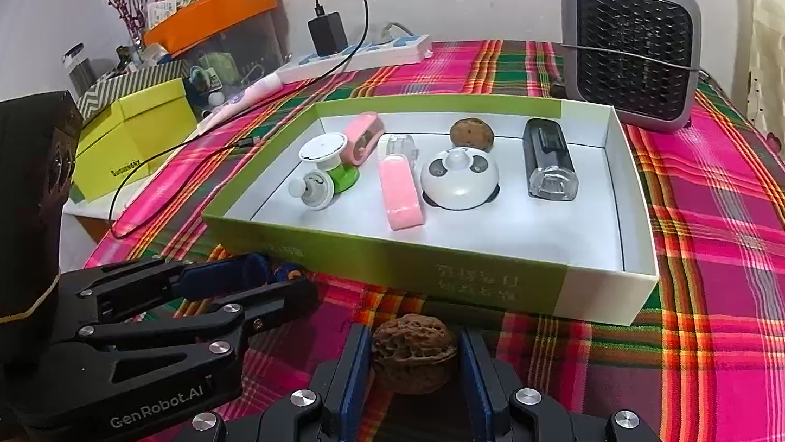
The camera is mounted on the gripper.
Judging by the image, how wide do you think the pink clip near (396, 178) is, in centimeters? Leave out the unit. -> 1.8
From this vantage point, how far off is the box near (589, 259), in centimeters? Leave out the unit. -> 14.8
